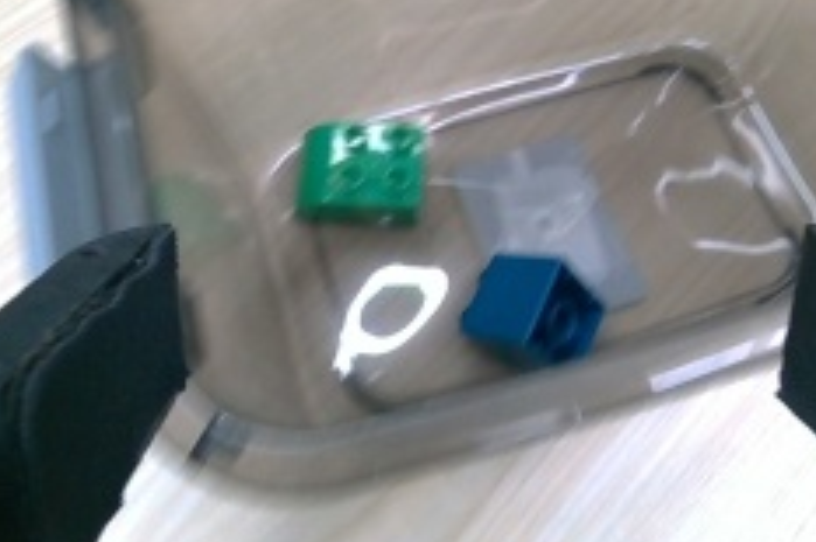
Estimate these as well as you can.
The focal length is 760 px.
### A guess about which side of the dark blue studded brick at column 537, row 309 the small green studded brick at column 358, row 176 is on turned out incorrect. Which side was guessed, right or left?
right

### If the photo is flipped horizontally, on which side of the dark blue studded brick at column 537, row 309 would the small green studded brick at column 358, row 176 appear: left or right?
right

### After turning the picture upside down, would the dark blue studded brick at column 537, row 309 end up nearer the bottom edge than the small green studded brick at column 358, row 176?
no

